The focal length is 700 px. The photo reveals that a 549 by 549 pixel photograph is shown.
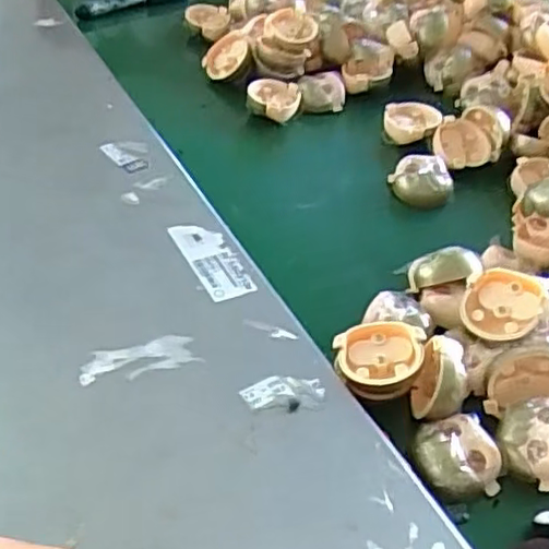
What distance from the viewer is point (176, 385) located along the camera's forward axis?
0.393 metres

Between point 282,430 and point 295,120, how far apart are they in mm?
361

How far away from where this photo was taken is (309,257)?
0.549 meters

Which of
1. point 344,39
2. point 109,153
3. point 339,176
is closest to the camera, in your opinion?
point 109,153

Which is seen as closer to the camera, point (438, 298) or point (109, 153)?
point (438, 298)

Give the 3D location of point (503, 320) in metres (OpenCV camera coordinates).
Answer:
(0.142, 0.029, 0.447)

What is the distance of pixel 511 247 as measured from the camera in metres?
0.548

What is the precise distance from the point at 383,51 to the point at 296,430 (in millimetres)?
455

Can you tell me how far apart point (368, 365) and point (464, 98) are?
374 mm

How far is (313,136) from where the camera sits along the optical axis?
25.67 inches

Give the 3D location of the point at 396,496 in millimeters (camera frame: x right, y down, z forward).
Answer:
(61, 112, 354)

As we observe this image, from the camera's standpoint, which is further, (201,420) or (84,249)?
(84,249)

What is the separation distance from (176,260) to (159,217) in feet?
0.159

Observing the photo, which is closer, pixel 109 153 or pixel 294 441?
pixel 294 441

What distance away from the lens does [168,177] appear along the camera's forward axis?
53.8 centimetres

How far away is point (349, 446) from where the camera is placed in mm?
372

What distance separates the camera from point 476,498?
15.66 inches

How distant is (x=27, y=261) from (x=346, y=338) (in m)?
0.220

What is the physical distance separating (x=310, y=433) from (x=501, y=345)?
141mm

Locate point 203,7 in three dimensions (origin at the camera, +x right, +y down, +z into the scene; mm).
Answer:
(-79, -295, 787)

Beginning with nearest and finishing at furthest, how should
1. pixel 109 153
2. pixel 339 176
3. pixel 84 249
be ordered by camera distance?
pixel 84 249, pixel 109 153, pixel 339 176

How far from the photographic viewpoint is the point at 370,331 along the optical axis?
0.431m

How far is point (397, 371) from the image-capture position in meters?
0.411
